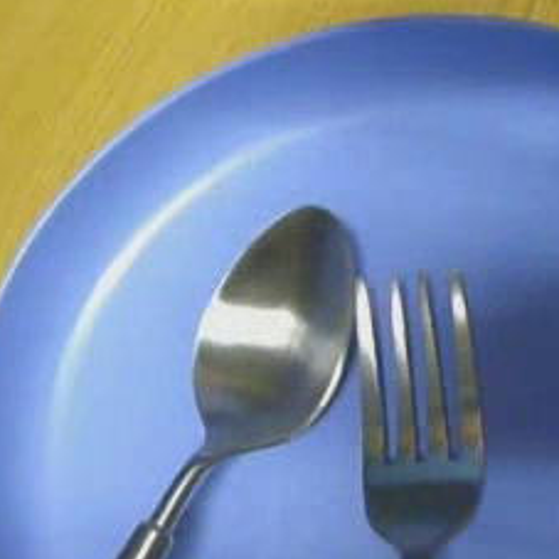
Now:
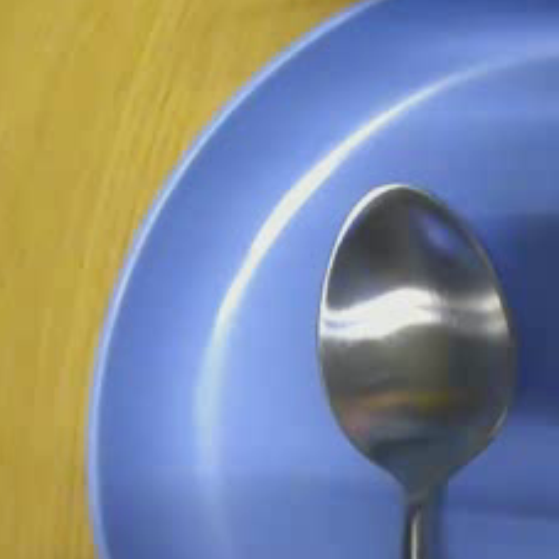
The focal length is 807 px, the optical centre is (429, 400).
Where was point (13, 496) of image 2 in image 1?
out of view
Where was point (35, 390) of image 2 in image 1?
out of view
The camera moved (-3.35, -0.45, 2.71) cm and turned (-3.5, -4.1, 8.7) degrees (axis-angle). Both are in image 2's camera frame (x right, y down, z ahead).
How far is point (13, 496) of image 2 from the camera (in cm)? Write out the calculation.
In image 1: out of view, so can't triangulate
Depth ≈ 21.0 cm
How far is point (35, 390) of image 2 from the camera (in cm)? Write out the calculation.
In image 1: out of view, so can't triangulate
Depth ≈ 21.2 cm
